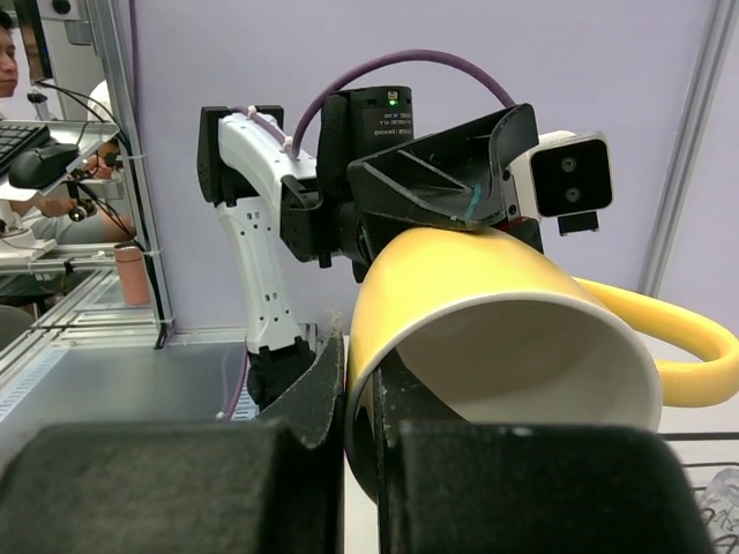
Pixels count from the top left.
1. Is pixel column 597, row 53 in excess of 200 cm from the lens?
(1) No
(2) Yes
1
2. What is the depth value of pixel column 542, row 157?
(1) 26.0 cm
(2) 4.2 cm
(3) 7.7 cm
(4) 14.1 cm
1
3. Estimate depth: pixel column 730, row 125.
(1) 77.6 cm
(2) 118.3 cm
1
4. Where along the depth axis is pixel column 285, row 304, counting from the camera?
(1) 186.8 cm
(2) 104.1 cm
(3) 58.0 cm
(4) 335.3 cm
3
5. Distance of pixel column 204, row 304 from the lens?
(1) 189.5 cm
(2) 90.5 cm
2
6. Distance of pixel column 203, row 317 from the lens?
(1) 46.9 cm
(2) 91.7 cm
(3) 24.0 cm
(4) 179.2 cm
2
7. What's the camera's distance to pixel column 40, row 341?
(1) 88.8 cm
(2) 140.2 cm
1
